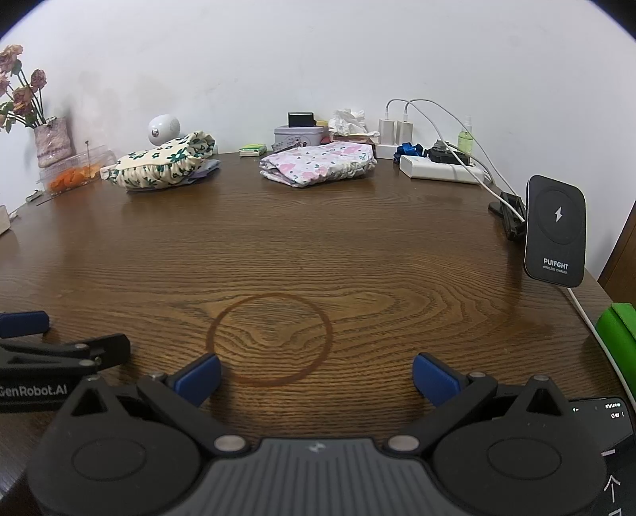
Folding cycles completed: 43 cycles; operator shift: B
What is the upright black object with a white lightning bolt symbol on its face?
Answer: A wireless charger
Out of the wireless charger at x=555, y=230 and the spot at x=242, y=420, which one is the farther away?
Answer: wireless charger at x=555, y=230
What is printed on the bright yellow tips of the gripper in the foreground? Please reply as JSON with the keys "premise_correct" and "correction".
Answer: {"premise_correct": false, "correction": "The tips of the gripper are blue, not yellow, and no printing is visible on them."}
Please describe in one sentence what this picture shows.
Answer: The picture shows a brown wooden table against a white wall, with folded patterned fabrics, a vase of flowers, a charging stand, cables and various small items on it, and black gripper jaws with blue tips in the foreground.
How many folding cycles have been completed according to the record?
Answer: A total of 43 folding cycles have been completed.
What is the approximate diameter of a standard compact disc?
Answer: A standard compact disc is approximately 12 centimetres in diameter.
